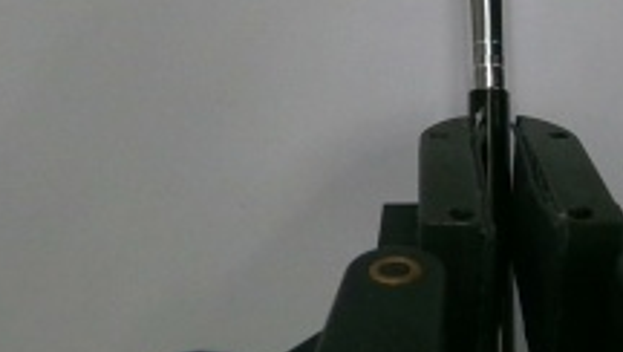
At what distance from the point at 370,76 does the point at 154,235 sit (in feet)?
0.158

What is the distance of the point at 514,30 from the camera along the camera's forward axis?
0.374 ft

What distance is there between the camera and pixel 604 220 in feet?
0.216

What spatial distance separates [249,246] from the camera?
11.6 centimetres

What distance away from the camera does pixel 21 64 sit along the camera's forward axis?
13.1 cm

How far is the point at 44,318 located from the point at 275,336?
0.040 m

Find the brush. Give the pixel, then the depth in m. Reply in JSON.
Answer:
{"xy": [483, 7], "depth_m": 0.115}

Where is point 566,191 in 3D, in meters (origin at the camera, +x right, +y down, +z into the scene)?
(0.030, 0.002, 0.071)

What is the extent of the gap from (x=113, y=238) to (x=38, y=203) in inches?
0.63

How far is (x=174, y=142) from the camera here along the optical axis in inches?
4.81

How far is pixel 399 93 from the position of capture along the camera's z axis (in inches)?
4.56

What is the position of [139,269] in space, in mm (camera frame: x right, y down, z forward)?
(-29, 16, 119)

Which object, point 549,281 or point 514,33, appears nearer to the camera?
point 549,281

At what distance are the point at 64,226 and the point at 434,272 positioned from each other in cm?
8.0

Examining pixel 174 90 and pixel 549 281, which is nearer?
pixel 549 281

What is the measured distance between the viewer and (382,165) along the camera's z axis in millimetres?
114

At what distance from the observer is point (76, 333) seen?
0.119m

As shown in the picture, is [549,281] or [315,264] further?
[315,264]
